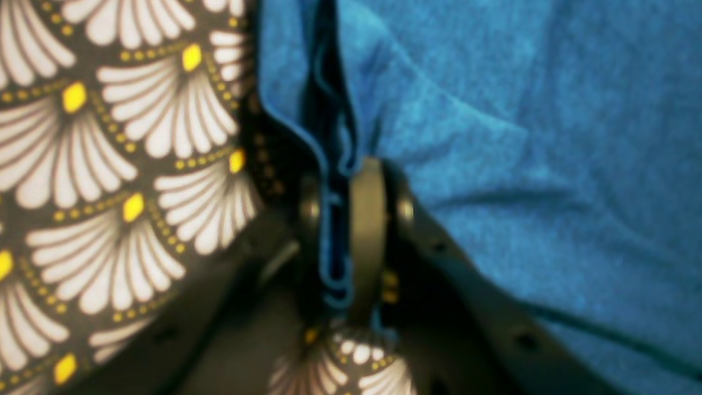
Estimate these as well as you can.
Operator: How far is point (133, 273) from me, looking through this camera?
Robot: 97 mm
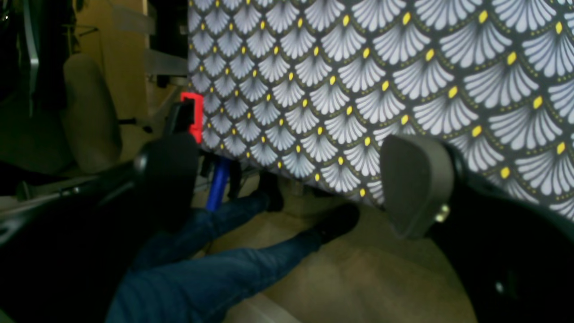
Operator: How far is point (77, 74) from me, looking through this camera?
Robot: 991 mm
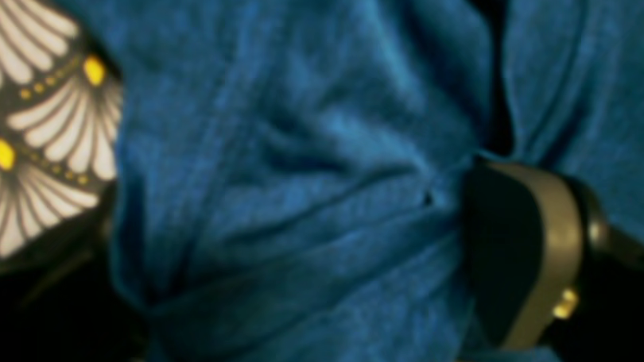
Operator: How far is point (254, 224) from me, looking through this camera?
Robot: 90 mm
